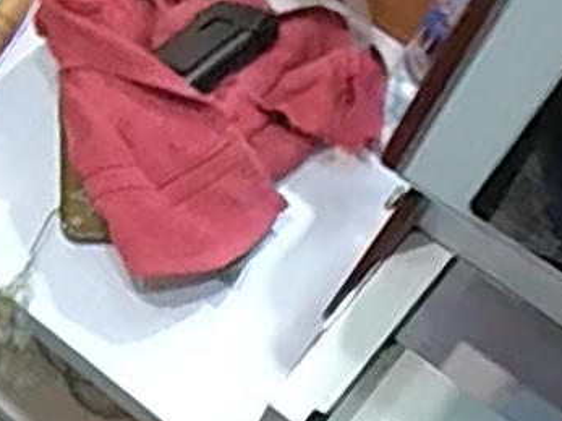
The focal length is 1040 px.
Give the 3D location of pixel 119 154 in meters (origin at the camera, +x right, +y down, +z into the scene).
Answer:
(-0.098, -0.034, 0.629)

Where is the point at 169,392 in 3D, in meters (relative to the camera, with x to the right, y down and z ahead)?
(-0.068, 0.111, 0.631)

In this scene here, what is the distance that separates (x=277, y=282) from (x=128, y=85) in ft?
0.506

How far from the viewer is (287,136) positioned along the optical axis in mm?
702

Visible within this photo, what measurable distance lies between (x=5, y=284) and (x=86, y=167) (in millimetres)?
91

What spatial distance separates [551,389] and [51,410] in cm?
52.7

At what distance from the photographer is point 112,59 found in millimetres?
632

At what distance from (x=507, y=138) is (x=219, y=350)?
0.332m

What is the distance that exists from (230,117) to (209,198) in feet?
0.186

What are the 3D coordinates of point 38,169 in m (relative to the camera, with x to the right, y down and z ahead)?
(-0.163, -0.029, 0.689)

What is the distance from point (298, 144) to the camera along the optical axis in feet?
2.310

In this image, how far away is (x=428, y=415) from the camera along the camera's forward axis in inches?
22.76

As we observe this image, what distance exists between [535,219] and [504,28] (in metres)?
0.062

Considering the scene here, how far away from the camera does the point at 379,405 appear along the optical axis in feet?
1.880

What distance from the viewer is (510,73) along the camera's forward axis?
333 mm

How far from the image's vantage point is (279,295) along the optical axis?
65.7 centimetres

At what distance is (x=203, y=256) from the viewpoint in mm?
640

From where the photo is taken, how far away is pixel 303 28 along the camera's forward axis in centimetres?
73.6
